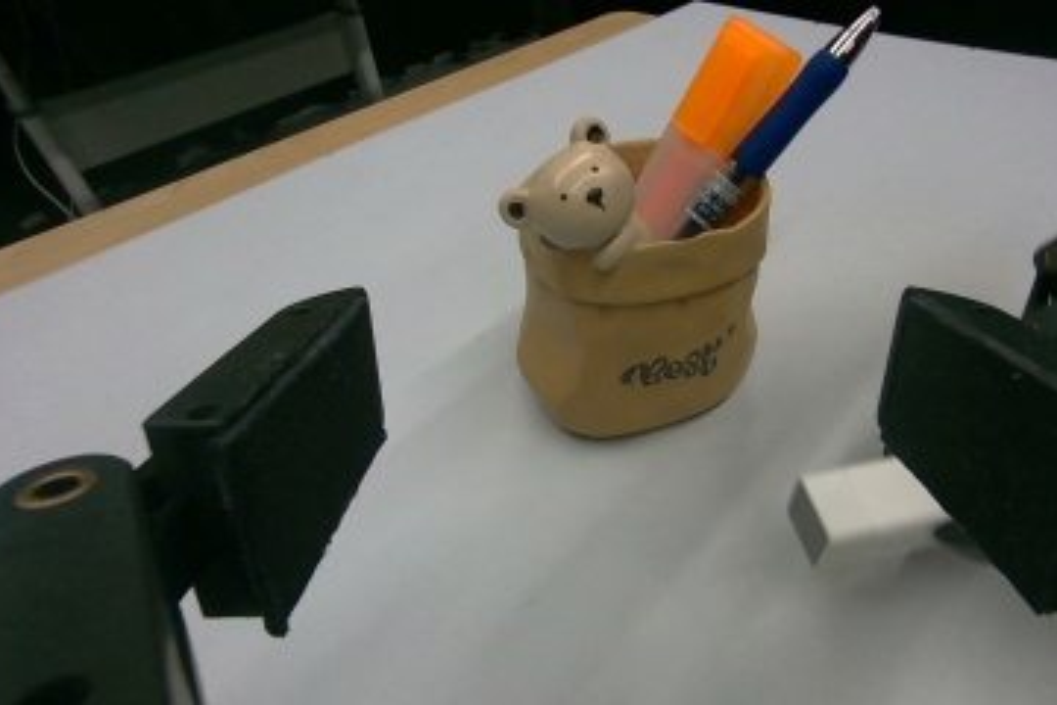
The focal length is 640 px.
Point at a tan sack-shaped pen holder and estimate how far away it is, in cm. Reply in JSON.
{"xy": [635, 333], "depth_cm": 19.1}
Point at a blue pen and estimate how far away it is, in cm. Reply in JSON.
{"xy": [823, 74], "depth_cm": 17.8}
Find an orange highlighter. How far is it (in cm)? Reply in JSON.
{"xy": [750, 66], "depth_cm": 18.2}
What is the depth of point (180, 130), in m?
1.537
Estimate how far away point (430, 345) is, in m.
0.269
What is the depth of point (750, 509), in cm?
20.2
